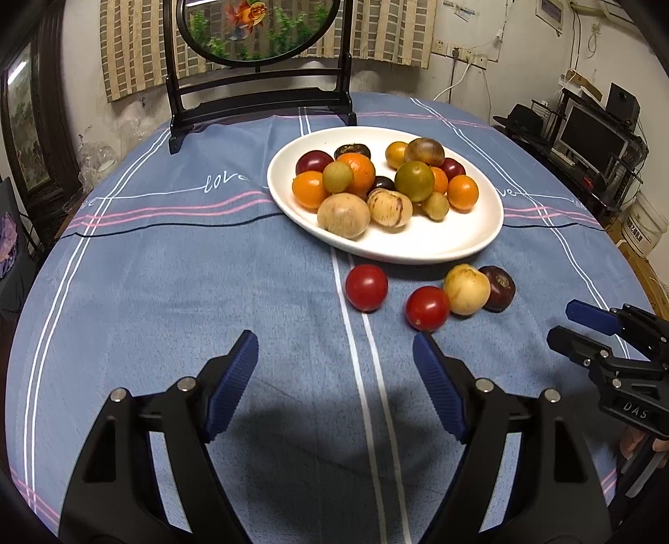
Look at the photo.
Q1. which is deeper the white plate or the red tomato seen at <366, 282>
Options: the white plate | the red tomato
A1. the white plate

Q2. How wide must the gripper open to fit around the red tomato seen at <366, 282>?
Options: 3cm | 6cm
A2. 3cm

